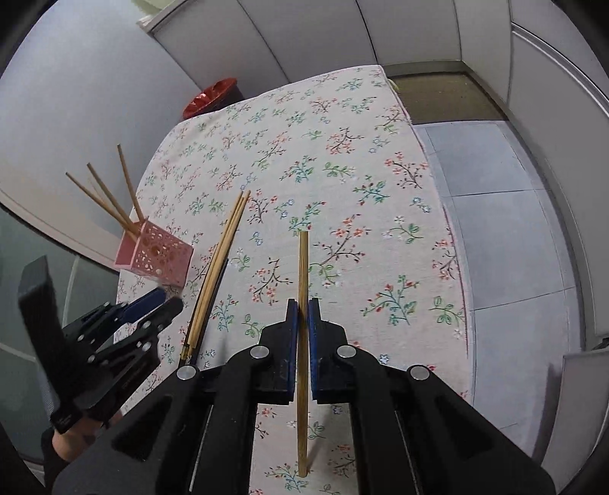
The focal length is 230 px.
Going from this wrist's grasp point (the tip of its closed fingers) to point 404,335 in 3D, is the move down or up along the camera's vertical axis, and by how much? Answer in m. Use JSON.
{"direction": "down", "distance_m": 0.039}

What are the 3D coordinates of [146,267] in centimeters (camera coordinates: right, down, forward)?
(-21.0, 2.4, 26.1)

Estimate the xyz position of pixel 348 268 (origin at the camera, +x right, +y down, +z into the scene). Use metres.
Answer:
(0.043, 0.019, 0.229)

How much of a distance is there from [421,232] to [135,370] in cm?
26.8

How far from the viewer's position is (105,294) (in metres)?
0.398

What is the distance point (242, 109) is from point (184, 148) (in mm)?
177

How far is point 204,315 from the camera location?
27.8cm

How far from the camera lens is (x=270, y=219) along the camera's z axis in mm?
298

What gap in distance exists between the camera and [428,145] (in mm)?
605

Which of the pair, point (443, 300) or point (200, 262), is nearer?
point (443, 300)

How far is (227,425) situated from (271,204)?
0.934 feet

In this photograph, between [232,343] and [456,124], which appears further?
[456,124]

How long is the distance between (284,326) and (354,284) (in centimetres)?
13.4

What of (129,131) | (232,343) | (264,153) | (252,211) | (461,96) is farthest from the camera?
(461,96)

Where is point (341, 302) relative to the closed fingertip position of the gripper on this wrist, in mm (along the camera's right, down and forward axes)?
(34, 14, 88)

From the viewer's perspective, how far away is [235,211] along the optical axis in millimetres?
329

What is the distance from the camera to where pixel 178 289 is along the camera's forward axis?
0.324m

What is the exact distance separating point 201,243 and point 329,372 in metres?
0.321

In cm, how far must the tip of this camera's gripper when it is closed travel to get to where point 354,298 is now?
9.7

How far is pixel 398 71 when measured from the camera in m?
0.732

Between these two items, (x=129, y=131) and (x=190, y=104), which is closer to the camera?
(x=129, y=131)

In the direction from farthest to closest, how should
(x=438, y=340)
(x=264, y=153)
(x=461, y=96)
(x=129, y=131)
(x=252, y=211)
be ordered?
(x=461, y=96), (x=129, y=131), (x=264, y=153), (x=252, y=211), (x=438, y=340)

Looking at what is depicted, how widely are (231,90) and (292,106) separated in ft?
1.680

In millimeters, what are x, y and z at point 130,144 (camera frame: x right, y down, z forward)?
(-576, -344, 561)

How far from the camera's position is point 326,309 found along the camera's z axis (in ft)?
0.726

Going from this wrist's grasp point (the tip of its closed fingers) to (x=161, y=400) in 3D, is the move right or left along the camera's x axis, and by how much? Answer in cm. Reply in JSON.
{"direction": "left", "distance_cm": 4.4}

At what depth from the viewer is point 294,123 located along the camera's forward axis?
0.361m
